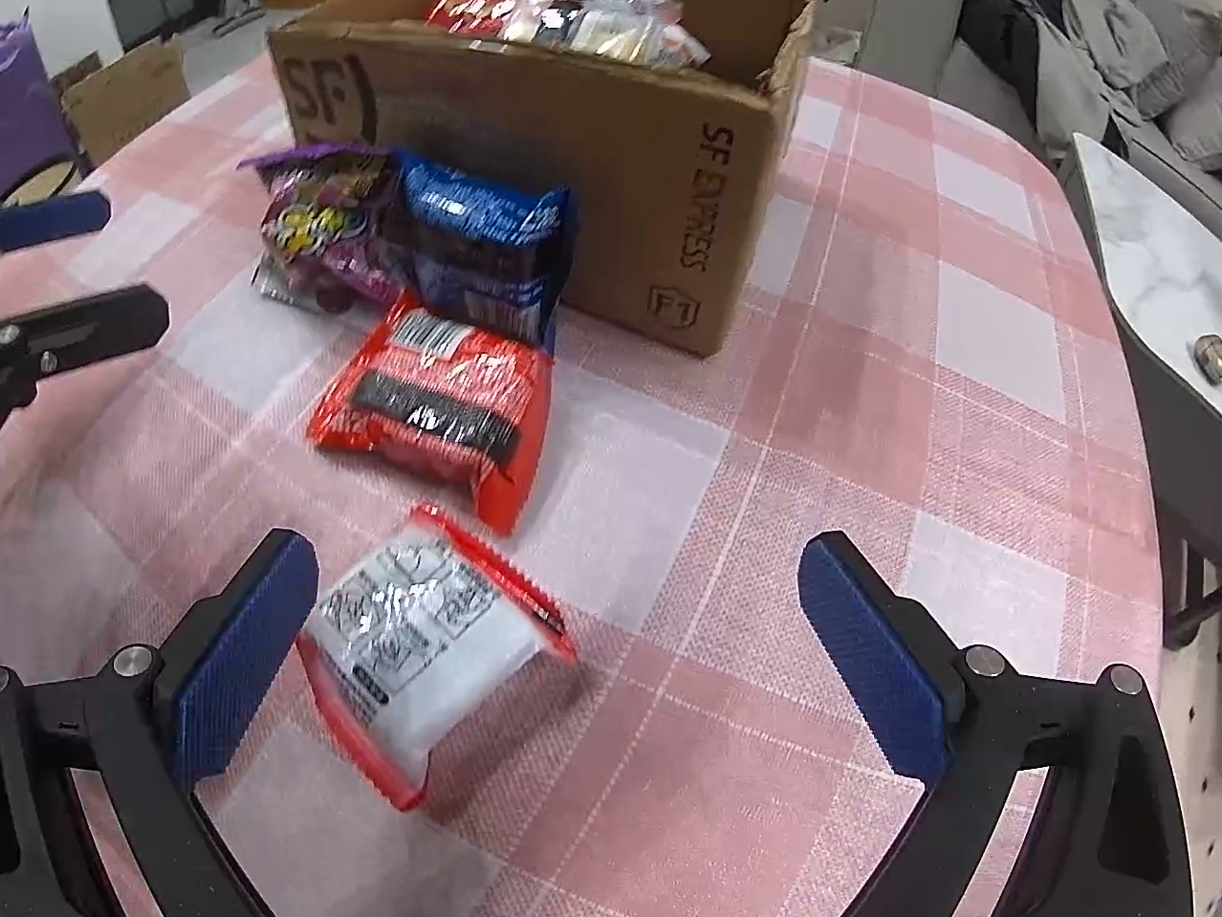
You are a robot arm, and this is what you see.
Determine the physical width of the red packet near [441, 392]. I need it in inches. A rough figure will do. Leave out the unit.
2
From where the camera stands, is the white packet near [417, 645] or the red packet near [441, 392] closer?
white packet
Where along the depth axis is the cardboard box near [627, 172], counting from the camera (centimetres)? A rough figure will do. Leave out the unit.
18
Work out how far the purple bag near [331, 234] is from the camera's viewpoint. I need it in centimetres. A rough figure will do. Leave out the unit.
21
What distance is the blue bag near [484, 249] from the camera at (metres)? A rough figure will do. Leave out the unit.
0.19
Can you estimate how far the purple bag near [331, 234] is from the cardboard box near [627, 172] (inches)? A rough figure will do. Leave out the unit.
5
